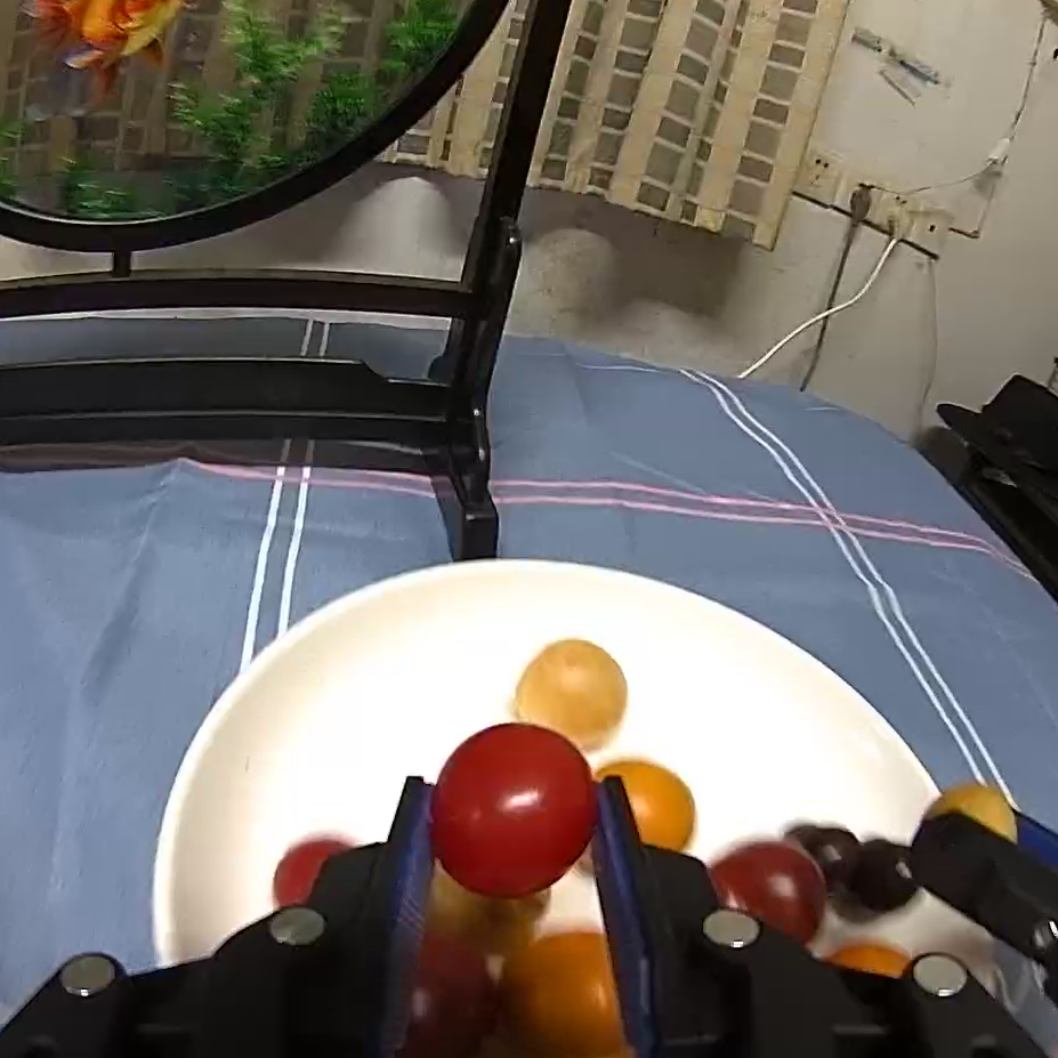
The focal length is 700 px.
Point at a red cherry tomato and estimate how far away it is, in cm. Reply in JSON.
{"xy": [513, 796], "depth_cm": 10.7}
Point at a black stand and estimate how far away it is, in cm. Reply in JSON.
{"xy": [177, 394], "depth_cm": 29.4}
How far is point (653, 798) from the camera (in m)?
0.188
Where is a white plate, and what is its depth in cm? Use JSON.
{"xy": [373, 687], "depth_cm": 22.7}
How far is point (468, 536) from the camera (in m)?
0.311
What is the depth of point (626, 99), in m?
0.665
